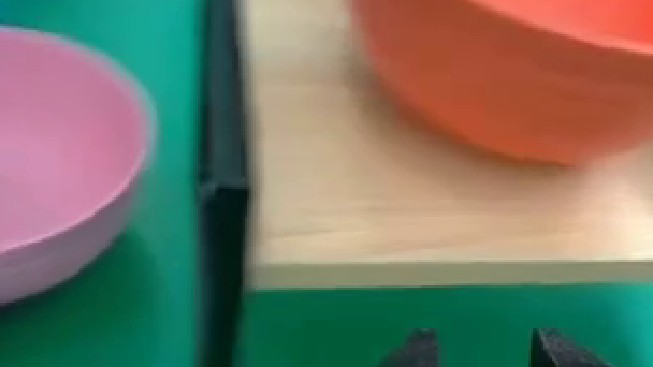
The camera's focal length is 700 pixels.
**depth from camera for point (54, 239)
Answer in cm.**
~30 centimetres

**What depth does the camera see point (368, 142) at, in cm?**
~24 centimetres

**Tell me how far into the scene point (84, 286) sits, measured from the camera. Answer in cm.**
~36 centimetres

**Which is closer to the camera if you compare point (282, 142) and point (147, 187)?**
point (282, 142)

